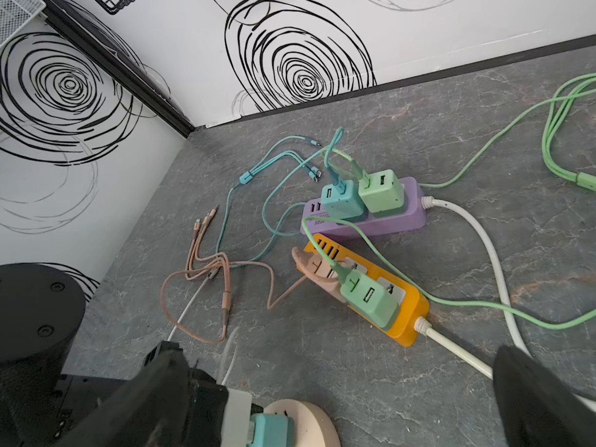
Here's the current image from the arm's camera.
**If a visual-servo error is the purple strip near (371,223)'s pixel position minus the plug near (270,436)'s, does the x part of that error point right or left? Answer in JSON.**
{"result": "right"}

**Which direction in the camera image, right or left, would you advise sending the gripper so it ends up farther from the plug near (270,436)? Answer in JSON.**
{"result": "right"}

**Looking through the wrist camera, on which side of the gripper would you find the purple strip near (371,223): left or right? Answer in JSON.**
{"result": "right"}

